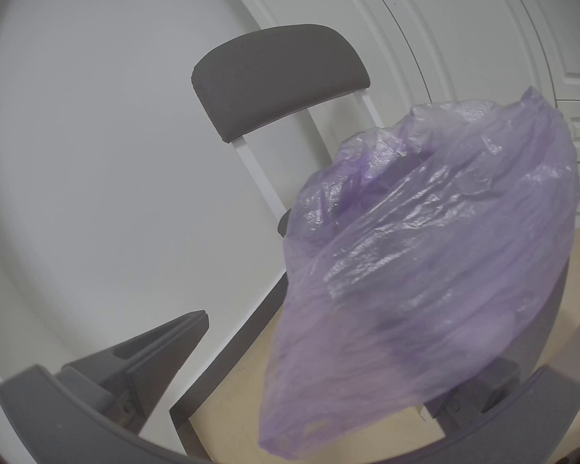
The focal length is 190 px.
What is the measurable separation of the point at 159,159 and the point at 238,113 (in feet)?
1.17

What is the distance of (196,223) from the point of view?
0.55 metres

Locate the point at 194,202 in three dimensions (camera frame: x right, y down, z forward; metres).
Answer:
(-0.306, -0.092, 0.547)

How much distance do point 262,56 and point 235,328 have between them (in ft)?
2.59

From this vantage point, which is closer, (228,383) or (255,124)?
(255,124)

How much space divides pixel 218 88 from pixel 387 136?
29.9cm

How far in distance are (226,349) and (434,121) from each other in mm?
813

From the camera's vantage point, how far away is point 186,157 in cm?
52.3

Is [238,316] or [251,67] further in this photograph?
[238,316]

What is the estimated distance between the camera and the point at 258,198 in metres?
0.70

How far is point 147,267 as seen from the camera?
0.45 m

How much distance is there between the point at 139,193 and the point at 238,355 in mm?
642

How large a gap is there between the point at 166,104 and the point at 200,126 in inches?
5.61

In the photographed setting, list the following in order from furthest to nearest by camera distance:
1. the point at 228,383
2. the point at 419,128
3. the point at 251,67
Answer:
the point at 228,383 → the point at 251,67 → the point at 419,128

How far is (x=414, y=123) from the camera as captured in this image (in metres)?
0.21

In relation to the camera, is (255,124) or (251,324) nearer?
(255,124)

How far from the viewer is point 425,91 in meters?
0.36

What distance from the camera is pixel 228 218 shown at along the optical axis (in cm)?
62.6

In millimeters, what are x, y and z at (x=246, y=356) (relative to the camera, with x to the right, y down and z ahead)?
(-163, 471, 614)

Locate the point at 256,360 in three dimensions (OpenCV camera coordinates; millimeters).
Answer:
(-119, 463, 585)

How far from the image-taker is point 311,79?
0.30 meters

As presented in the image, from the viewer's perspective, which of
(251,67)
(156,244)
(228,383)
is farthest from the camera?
(228,383)

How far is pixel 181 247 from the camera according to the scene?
517mm
